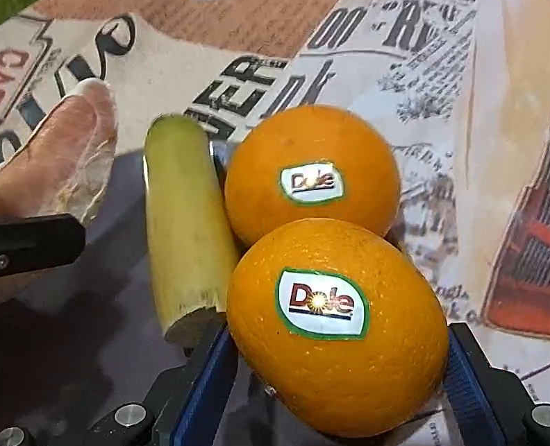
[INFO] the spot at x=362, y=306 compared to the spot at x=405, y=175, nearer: The spot at x=362, y=306.
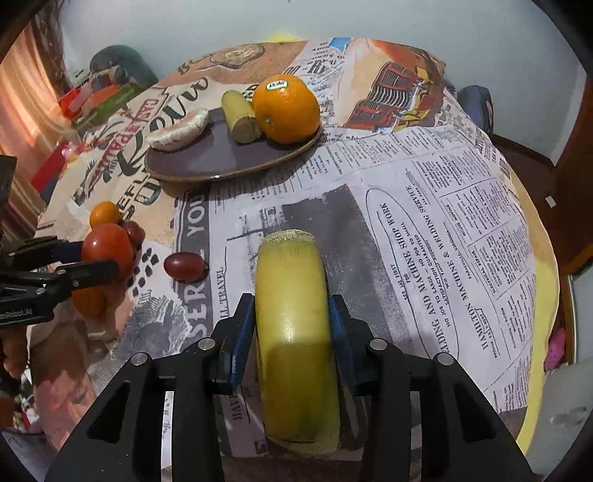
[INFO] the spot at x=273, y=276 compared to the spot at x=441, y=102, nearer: The spot at x=273, y=276.
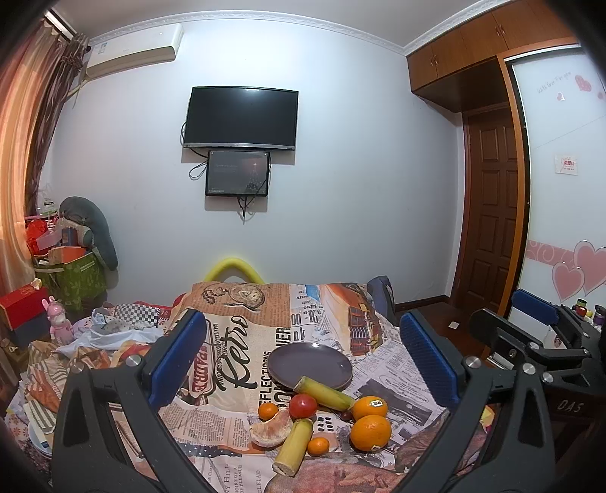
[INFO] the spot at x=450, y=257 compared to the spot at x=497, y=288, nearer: The spot at x=497, y=288.
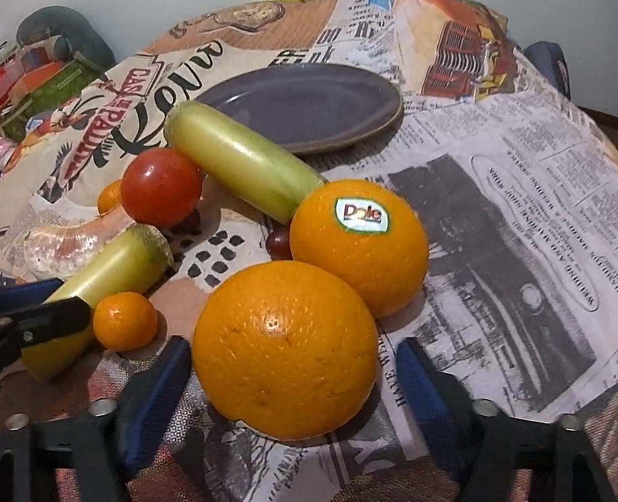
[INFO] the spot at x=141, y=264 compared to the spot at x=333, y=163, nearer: The spot at x=141, y=264.
